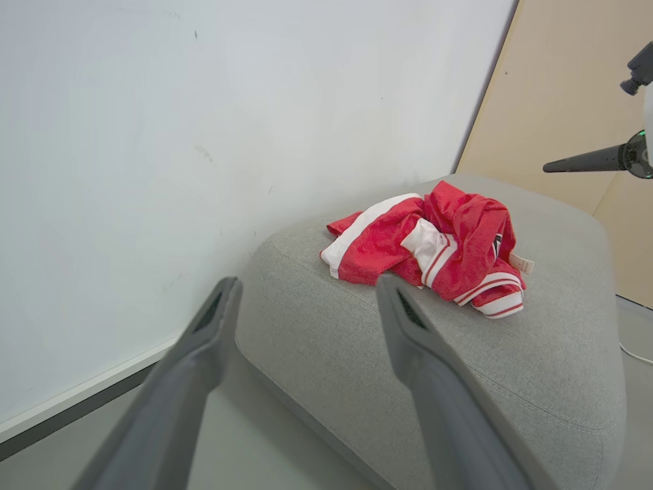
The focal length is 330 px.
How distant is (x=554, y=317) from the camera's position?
1.487 ft

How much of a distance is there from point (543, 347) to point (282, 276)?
353mm

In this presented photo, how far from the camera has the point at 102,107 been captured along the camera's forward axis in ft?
1.24

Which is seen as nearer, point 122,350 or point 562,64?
point 122,350

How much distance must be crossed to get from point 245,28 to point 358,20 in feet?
0.98

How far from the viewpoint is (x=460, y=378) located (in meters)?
0.07

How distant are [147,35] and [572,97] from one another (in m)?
1.39

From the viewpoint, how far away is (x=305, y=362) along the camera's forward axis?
1.610ft

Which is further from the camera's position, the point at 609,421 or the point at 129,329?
the point at 129,329

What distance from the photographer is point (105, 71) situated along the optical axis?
367mm

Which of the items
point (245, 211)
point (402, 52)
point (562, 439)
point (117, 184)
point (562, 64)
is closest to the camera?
point (562, 439)

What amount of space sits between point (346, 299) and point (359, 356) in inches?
3.06

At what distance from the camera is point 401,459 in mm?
428

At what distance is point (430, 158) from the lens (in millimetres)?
1326

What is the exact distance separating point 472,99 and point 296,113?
3.395 ft

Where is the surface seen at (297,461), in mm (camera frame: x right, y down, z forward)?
(-50, 377, 548)

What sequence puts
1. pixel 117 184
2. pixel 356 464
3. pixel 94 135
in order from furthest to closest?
pixel 356 464 → pixel 117 184 → pixel 94 135

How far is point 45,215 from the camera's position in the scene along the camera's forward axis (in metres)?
0.37

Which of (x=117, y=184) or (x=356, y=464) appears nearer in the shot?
(x=117, y=184)

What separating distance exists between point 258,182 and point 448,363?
618 mm

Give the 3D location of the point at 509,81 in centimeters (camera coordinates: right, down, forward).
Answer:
(69.5, -62.5, 132.0)

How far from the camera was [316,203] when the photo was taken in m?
0.84

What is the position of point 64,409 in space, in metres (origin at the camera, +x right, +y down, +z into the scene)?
(-0.418, 0.263, 0.472)
